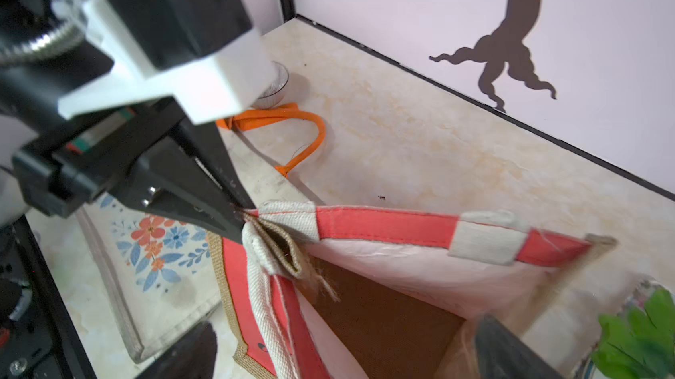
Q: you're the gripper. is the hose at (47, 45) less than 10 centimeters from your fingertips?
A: No.
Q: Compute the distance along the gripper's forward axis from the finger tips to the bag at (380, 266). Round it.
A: About 9 centimeters, forward only.
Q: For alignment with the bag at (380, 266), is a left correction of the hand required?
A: No.
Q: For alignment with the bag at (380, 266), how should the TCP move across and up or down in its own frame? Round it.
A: It's 2 centimeters to the right and 5 centimeters down in the gripper's frame.
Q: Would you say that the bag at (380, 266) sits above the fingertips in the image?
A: Yes.
